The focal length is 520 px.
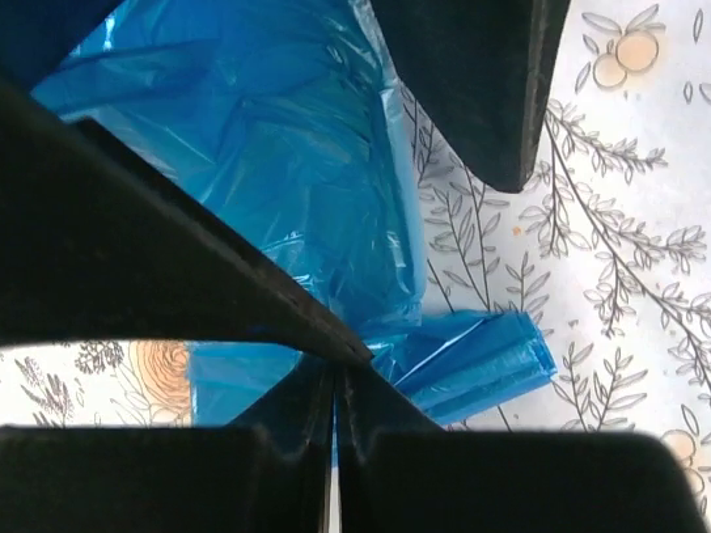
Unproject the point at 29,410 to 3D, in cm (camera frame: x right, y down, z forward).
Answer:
(-13.0, 5.7, 19.9)

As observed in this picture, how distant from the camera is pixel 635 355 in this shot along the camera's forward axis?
0.461ft

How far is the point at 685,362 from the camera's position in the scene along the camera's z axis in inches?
5.41

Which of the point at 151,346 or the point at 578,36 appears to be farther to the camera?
the point at 151,346

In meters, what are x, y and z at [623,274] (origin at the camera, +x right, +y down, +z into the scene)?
(0.072, 0.002, 0.139)

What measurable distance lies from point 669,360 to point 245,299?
0.125m

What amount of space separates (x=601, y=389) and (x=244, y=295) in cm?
12.0

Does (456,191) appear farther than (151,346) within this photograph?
No

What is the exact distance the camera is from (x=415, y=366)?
0.145 metres

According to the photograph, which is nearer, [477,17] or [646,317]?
[477,17]

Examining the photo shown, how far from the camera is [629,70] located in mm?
133

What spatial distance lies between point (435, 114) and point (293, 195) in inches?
1.45

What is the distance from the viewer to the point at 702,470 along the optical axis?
0.458ft

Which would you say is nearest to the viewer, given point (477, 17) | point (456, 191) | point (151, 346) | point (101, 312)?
point (101, 312)

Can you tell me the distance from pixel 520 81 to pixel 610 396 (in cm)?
9.8

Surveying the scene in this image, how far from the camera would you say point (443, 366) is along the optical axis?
0.470ft

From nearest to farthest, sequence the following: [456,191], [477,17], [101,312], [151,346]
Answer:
[101,312], [477,17], [456,191], [151,346]

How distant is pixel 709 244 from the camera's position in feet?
0.437

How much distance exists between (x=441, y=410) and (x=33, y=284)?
0.400ft

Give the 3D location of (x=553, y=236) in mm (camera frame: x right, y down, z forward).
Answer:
(54, -8, 142)

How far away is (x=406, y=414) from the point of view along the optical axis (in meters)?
0.084

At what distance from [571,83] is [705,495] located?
0.117 m

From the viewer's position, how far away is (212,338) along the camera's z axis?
0.062 m
